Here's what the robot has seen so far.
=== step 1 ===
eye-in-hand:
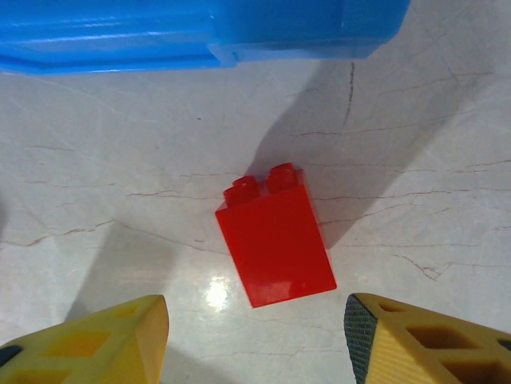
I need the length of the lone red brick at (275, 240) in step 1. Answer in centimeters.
about 4.8 centimetres
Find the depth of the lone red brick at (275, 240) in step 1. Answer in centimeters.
about 10.9 centimetres
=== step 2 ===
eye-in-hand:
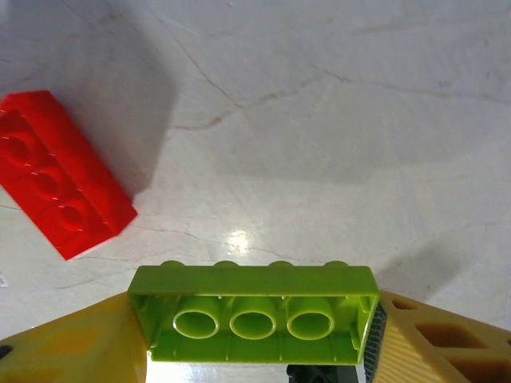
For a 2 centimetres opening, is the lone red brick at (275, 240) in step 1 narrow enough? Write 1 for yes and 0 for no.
0
